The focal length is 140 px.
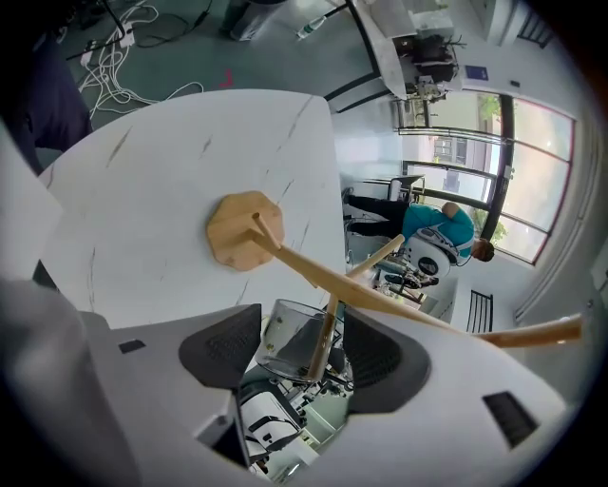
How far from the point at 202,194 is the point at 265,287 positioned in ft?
0.849

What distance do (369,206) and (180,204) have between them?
1.789 meters

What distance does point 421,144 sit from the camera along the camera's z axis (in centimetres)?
243.9

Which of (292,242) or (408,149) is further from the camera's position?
(408,149)

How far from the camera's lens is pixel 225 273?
276 mm

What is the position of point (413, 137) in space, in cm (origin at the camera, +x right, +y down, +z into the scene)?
(269.1, -242.7, 246.6)

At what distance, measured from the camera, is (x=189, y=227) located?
21.0cm

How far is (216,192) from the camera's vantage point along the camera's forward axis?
22.3cm

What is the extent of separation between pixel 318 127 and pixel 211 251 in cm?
38.5

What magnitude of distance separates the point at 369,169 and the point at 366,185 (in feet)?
0.890

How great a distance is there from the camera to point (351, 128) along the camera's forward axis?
5.056 ft

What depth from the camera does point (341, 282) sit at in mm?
134

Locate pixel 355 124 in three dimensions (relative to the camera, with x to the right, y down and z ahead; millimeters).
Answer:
(740, -1546, 1559)

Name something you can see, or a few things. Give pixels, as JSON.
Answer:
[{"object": "clear glass cup", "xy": [282, 343]}]

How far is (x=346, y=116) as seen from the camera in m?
1.413

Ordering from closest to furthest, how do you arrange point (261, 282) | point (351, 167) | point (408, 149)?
point (261, 282) → point (351, 167) → point (408, 149)

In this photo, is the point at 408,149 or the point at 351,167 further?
the point at 408,149

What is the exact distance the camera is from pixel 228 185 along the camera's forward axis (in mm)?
234
